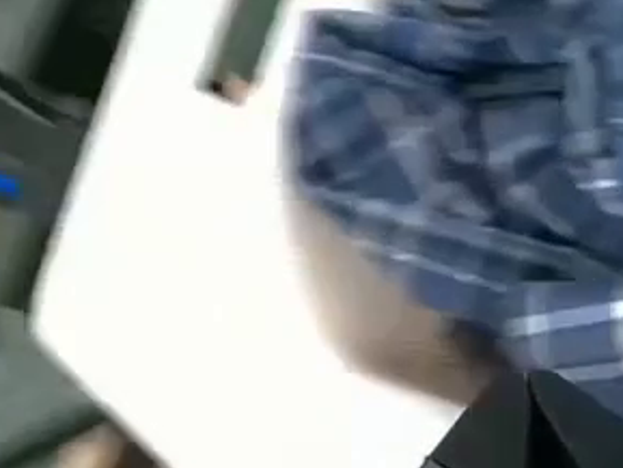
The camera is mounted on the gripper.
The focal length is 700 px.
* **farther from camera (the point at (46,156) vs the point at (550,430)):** the point at (46,156)
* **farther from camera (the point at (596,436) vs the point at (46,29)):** the point at (46,29)
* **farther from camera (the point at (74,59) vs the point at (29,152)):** the point at (74,59)
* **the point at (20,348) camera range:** 85.5 inches
